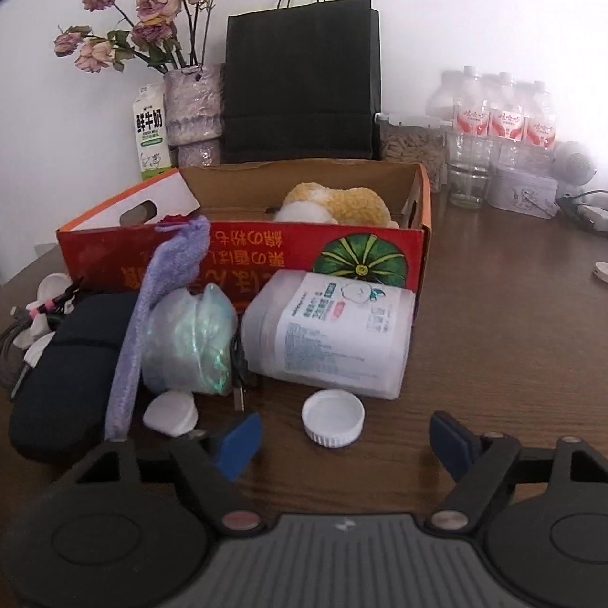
Towing the yellow plush toy and the white bottle cap seen at (172, 413) away from the lens together, is the yellow plush toy the trailing one?

No.

If something moved straight from the lens to each object at the same pace, which trip, to the white bottle cap seen at (172, 413) or the yellow plush toy, would be slower?

The yellow plush toy.

Which side edge of the image is the white bottle cap seen at (172, 413) not close to, left or right?

Right.

If the white bottle cap seen at (172, 413) is towed to the right on screen, is it being pulled toward the yellow plush toy?

Yes.

